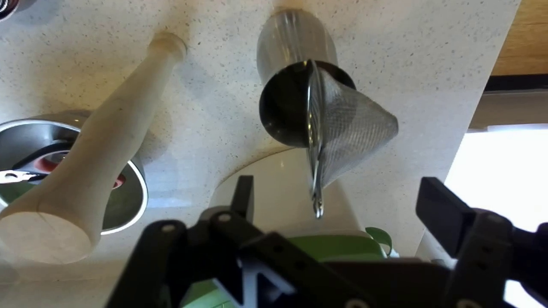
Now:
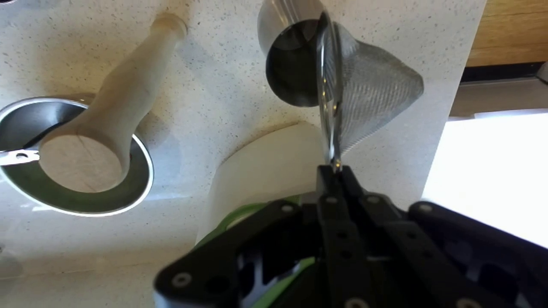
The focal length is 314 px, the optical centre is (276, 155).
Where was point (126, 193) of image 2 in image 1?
[121, 211]
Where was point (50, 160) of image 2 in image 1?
[9, 234]
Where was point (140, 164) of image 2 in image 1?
[133, 188]
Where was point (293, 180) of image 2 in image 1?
[291, 218]
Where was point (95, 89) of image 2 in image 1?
[90, 107]
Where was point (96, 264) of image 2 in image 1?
[92, 274]
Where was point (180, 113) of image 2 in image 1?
[178, 132]
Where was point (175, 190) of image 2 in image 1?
[172, 207]
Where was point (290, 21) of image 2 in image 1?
[292, 60]
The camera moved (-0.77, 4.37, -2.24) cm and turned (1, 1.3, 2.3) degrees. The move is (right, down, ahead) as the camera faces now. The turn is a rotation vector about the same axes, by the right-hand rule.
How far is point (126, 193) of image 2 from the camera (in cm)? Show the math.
Same point in image 1: (121, 211)
Lens distortion: small
Corrected for the turn = (121, 211) rotated by (-1, -1.3, -2.3) degrees = (114, 224)
Disparity in y = 224 - 193 = 31 px
Pixels from centre = 224 - 155 = 69 px
Depth = (focal length · move down - pixels from centre · move ahead) / disparity = (314 · 4.37 - 69 · (-2.24)) / 31 = (1372.18 - (-154.56)) / 31 = 1526.74 / 31 = 49.2 cm
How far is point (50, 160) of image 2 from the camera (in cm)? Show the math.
Same point in image 1: (9, 234)
Lens distortion: small
Corrected for the turn = (9, 234) rotated by (-1, -1.3, -2.3) degrees = (-1, 253)
Disparity in y = 253 - 160 = 93 px
Pixels from centre = 253 - 155 = 98 px
Depth = (focal length · move down - pixels from centre · move ahead) / disparity = (314 · 4.37 - 98 · (-2.24)) / 93 = (1372.18 - (-219.52)) / 93 = 1591.7 / 93 = 17.1 cm
